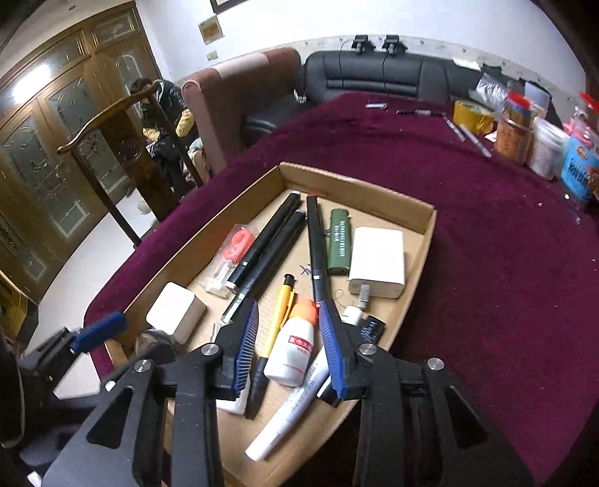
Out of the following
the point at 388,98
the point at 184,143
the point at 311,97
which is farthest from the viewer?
the point at 184,143

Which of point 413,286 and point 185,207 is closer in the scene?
point 413,286

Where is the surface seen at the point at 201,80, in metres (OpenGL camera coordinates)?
(-0.452, 0.865, -0.918)

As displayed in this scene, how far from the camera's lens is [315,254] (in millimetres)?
212

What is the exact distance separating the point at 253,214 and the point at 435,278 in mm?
219

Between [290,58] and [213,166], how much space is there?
3.274ft

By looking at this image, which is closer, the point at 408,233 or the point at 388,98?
the point at 408,233

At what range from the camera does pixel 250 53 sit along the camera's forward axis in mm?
1520

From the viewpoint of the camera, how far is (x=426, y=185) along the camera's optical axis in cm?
26.3

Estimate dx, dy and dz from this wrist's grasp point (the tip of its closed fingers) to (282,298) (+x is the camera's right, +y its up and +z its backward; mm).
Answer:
(-6, -8, -65)

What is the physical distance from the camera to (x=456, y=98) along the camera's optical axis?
32.53 inches

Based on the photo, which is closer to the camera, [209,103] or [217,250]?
[217,250]

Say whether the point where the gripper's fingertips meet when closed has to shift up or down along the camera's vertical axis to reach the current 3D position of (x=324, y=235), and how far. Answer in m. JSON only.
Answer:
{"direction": "up", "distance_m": 0.048}

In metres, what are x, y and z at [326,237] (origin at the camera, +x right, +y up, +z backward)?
(0.039, 0.009, -0.236)

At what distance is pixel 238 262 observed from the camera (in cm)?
23.0

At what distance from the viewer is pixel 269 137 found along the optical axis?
1.405 feet

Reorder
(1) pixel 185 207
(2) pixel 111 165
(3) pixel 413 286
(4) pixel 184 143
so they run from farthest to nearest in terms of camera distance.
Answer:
(2) pixel 111 165
(4) pixel 184 143
(1) pixel 185 207
(3) pixel 413 286

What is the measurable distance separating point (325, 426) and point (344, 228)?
180 millimetres

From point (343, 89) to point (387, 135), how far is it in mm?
1190

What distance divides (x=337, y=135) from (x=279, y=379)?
40.2 centimetres

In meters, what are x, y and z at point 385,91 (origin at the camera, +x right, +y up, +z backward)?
(0.589, 0.934, -1.075)

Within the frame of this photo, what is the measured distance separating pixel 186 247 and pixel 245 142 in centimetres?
130.3

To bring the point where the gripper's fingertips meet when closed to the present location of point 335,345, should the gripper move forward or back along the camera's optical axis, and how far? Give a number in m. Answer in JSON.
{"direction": "back", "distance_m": 0.047}

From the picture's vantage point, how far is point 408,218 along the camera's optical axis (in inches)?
8.44

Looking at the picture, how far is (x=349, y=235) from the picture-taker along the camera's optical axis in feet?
0.730

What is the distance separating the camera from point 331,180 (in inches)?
10.01

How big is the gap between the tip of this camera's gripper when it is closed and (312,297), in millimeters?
72
